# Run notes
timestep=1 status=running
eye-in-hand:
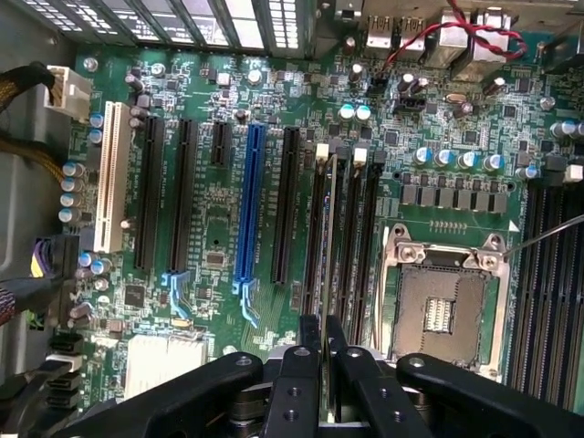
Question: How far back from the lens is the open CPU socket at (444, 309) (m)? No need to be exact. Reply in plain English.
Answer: The estimated depth of the open CPU socket at (444, 309) from the camera is 0.21 m.

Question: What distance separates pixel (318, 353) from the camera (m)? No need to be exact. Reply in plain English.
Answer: Pixel (318, 353) is at a depth of 0.11 m.

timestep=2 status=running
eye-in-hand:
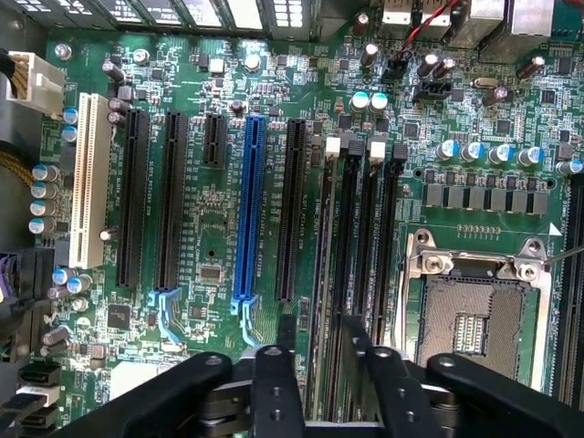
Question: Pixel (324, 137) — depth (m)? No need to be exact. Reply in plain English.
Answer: In camera coordinates, pixel (324, 137) has a depth of 0.18 m.

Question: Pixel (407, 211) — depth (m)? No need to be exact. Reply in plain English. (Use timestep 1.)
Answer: The camera is separated from pixel (407, 211) by 0.21 m.

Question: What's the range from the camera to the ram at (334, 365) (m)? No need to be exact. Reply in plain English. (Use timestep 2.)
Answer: The depth of the ram at (334, 365) is 0.18 m.

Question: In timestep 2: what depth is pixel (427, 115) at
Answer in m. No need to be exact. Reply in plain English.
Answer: The z-distance from the camera to pixel (427, 115) is 0.18 m.

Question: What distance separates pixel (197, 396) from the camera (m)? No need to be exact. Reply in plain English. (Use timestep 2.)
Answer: The range from the camera to pixel (197, 396) is 0.09 m.

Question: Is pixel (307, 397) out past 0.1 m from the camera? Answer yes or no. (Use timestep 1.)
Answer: no

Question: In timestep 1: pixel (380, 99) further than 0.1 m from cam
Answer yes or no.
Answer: yes

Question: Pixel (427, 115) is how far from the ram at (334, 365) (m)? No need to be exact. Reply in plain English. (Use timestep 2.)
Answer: The estimated distance from pixel (427, 115) to the ram at (334, 365) is 0.14 m.

